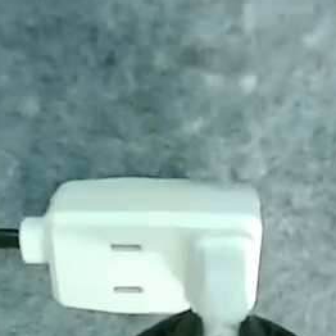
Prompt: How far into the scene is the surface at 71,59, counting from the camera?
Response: 13.2 centimeters

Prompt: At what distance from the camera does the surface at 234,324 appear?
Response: 12.2 centimeters

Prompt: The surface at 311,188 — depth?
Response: 14.4 centimeters

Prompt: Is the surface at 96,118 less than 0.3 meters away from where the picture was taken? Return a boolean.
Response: True

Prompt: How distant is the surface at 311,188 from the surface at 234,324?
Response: 4.3 centimeters

